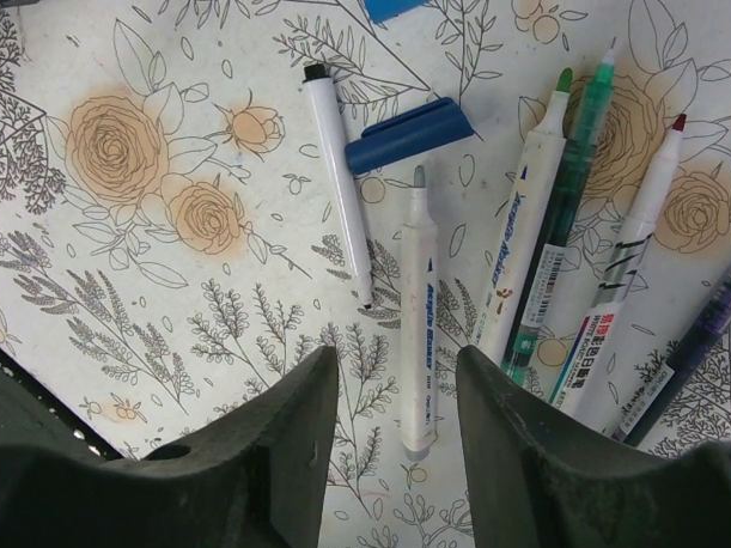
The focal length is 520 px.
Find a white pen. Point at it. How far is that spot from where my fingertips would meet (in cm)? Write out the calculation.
Where the fingertips would meet: pixel (395, 357), depth ≈ 14.9 cm
White pen: pixel (317, 83), depth ≈ 16.6 cm
Ahead = object depth - fingertip depth = 16.6 - 14.9 = 1.7 cm
Right of the fingertips ≈ -2.5 cm
Down from the fingertips ≈ -8.6 cm
Distance = √(ahead² + right² + down²) = √(1.7² + (-2.5)² + (-8.6)²) = 9.1 cm
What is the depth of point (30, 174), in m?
0.198
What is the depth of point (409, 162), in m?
0.180
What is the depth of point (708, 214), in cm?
17.2
